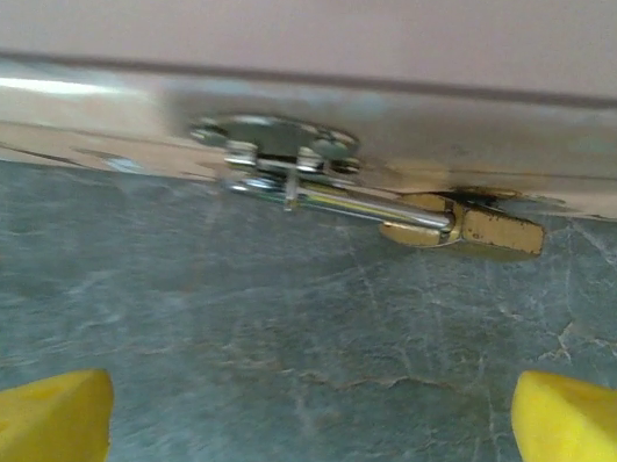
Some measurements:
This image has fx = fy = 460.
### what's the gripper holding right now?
nothing, its fingers are empty

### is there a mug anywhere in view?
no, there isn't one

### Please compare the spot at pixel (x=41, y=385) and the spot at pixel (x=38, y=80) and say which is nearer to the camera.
spot at pixel (x=38, y=80)

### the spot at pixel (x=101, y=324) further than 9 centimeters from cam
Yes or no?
yes

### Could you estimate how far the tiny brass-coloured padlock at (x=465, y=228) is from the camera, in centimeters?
9.3

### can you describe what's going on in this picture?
a pinkish, shiny metal object with a small metal latch on its side sits on a dark grey-green surface with pale veins. a brass-coloured padlock with a long silver shackle hangs from the latch. two yellow gripper fingertips poke in at the bottom corners.

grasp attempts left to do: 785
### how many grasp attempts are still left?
there are 785 grasp attempts left.

